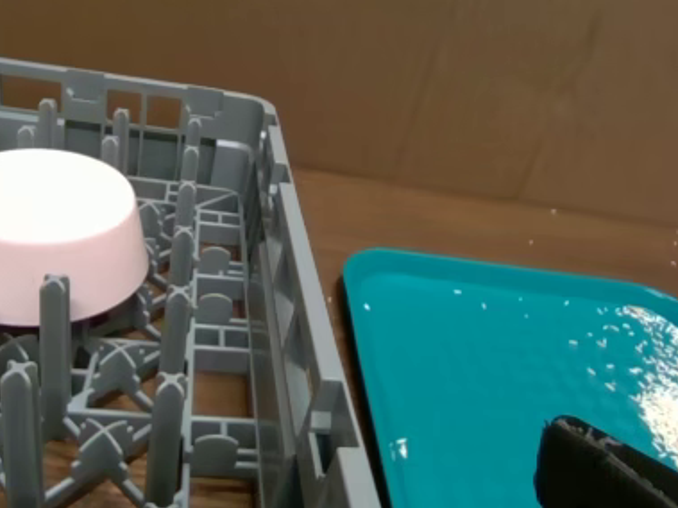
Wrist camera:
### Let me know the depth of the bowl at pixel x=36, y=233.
approximately 25.6 cm

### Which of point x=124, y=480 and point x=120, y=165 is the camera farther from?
point x=120, y=165

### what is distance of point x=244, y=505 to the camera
approximately 27.1 cm

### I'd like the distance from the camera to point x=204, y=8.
approximately 52.9 cm

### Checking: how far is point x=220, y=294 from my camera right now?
approximately 35.9 cm

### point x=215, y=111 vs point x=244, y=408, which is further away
point x=215, y=111

